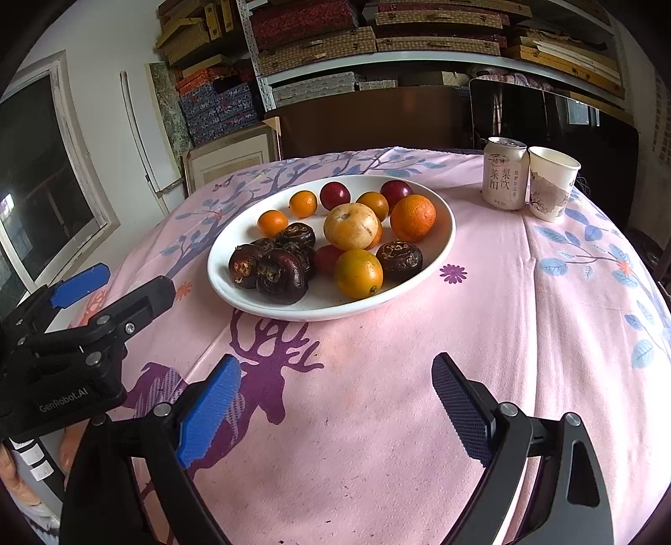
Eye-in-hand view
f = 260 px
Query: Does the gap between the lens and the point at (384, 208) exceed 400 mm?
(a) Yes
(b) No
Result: b
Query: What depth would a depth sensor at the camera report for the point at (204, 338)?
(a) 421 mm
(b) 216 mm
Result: b
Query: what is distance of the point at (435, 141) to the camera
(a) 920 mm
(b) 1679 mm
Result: a
